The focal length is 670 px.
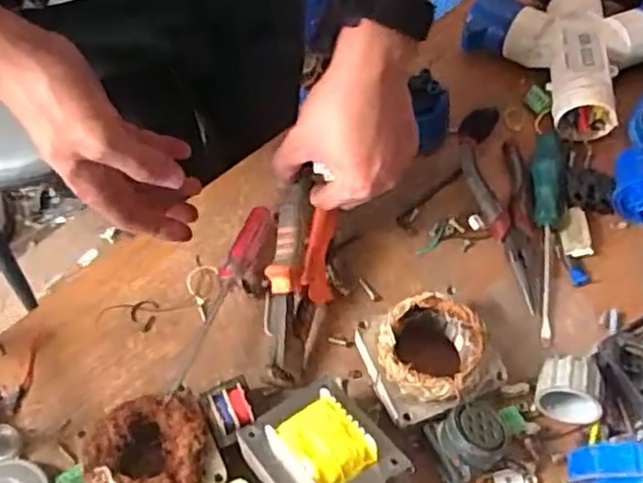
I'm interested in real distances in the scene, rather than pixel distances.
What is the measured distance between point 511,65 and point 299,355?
339 mm

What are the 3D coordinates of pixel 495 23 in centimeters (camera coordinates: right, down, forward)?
(16.1, -20.2, 61.3)

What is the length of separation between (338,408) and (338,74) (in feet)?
0.69

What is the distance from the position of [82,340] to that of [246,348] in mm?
128

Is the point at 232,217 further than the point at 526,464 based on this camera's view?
Yes

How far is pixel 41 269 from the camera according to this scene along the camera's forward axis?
1.35m

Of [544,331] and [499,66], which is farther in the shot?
[499,66]

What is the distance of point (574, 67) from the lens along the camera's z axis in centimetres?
57.9

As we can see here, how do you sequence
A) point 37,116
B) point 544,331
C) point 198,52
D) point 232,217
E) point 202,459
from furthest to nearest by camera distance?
point 198,52
point 232,217
point 544,331
point 202,459
point 37,116

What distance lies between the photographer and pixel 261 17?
27.07 inches

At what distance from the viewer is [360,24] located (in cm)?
40.1

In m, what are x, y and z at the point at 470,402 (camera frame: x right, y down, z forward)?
(0.097, 0.104, 0.435)

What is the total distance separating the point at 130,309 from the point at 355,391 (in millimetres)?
190

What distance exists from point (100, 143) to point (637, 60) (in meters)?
0.46

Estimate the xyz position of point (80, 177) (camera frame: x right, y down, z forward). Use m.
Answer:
(-0.144, -0.038, 0.399)

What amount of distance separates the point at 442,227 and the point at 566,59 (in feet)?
0.63

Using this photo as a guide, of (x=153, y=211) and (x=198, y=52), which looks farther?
(x=198, y=52)

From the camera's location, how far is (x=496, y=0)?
0.61m

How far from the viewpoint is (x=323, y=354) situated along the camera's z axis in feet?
1.64

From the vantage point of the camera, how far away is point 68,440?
1.586ft

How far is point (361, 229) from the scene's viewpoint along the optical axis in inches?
21.42

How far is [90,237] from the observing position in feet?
4.57

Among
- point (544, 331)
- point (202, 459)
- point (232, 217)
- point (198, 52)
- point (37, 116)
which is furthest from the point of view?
point (198, 52)
